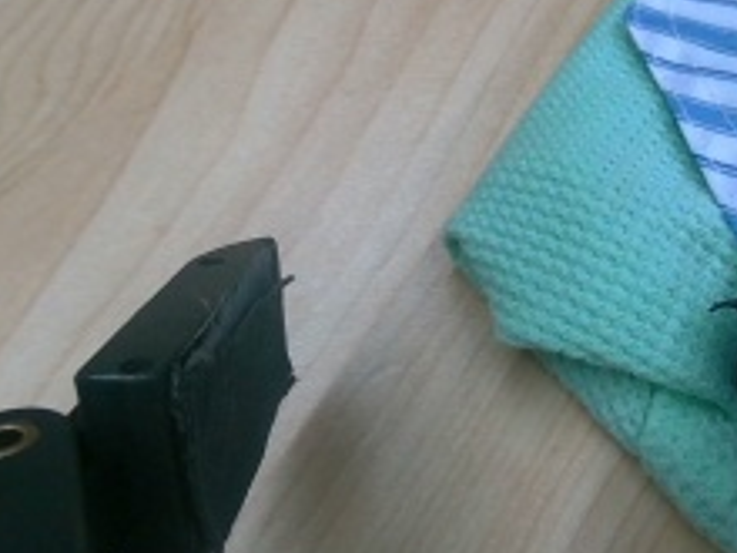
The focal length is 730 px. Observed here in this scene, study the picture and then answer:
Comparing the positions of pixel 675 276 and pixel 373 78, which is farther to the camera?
pixel 373 78

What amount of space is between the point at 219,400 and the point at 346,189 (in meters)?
0.06

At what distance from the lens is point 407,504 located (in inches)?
4.13

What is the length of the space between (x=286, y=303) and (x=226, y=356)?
4.4cm

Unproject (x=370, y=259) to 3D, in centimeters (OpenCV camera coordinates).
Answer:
(0.1, -0.3, 12.5)

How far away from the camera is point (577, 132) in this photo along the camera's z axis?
10.0 cm

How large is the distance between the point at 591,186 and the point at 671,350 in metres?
0.03

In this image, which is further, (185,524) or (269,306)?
(269,306)

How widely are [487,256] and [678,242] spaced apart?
2.5cm

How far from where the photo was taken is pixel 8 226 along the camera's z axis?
0.14 m

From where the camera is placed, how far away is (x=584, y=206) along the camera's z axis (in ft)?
0.31

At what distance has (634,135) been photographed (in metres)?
0.10

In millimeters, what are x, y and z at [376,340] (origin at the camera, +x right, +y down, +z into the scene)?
(2, 10, 118)

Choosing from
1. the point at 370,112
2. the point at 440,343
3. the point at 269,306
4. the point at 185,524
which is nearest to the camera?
the point at 185,524

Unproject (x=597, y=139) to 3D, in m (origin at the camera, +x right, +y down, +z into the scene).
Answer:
(0.032, -0.019, 0.100)

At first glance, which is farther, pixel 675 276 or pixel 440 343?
pixel 440 343

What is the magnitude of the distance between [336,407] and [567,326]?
40mm

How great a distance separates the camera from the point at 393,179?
0.435 feet

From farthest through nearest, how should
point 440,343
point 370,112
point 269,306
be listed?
point 370,112, point 440,343, point 269,306

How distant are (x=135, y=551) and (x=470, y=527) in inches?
1.91

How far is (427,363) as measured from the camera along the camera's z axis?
0.378 feet

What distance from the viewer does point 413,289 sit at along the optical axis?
12.2 centimetres

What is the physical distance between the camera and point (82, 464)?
6.8 centimetres
